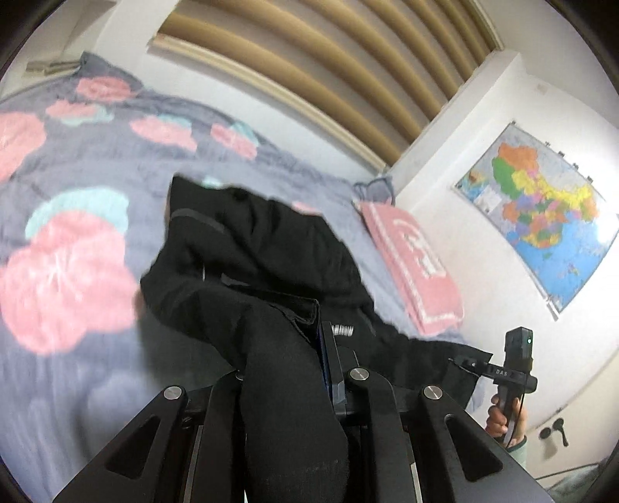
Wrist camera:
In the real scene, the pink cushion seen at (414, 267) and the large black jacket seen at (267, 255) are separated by 675 mm, point to point.
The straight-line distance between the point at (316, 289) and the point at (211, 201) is 237 mm.
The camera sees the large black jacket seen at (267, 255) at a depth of 360 mm.
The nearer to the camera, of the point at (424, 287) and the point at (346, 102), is the point at (424, 287).
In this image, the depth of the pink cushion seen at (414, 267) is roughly 841 mm.
